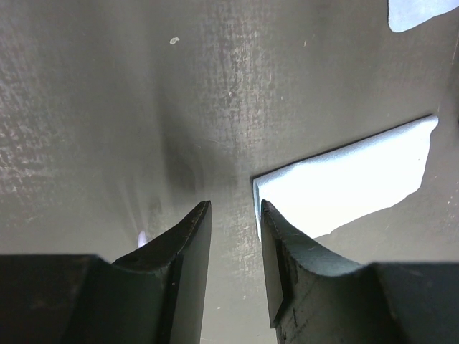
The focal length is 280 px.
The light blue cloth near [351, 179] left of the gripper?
no

